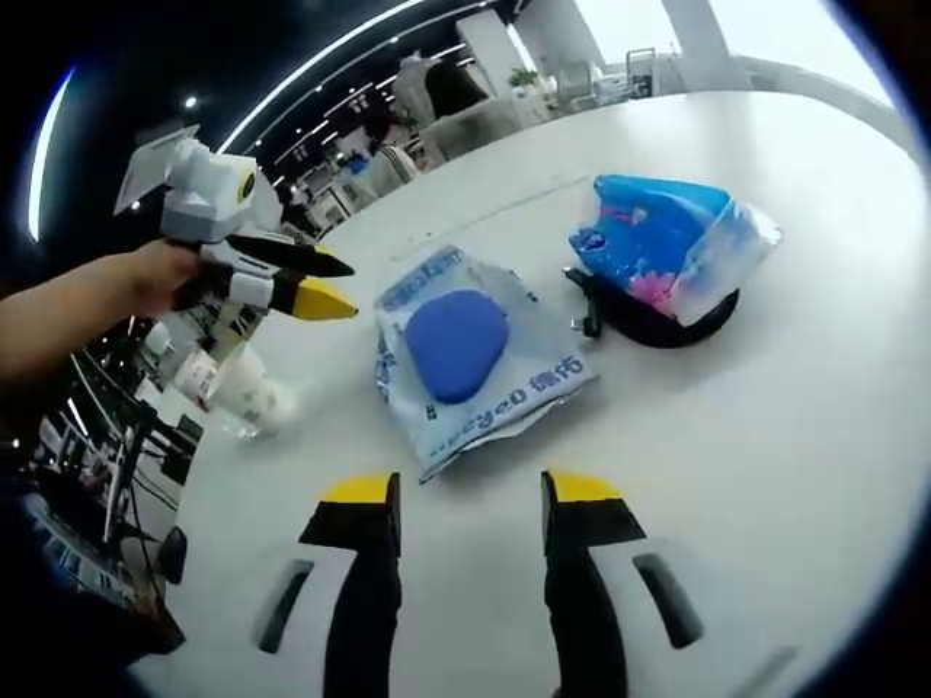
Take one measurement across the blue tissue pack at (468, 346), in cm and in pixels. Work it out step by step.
True size ≈ 12.6 cm
Edges: (380, 392), (544, 308)
Apparent size = √((544 − 380)² + (392 − 308)²) = 184 px
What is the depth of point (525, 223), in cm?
31.2
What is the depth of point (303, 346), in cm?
37.5
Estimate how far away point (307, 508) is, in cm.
18.2
